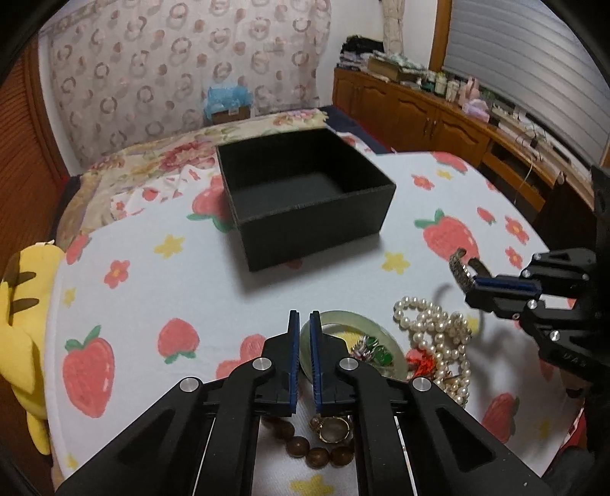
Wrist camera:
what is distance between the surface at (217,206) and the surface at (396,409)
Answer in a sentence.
A straight line from the surface at (217,206) to the surface at (396,409) would be 23.8 centimeters long.

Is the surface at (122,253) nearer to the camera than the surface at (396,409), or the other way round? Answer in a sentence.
When the surface at (396,409) and the surface at (122,253) are compared by distance to the camera, the closer is the surface at (396,409).

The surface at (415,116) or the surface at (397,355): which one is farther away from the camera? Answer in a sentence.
In this photo, of the surface at (415,116) and the surface at (397,355), the more distant one is the surface at (415,116).

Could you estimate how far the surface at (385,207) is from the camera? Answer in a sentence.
The surface at (385,207) lies at roughly 18.9 centimeters from the camera.

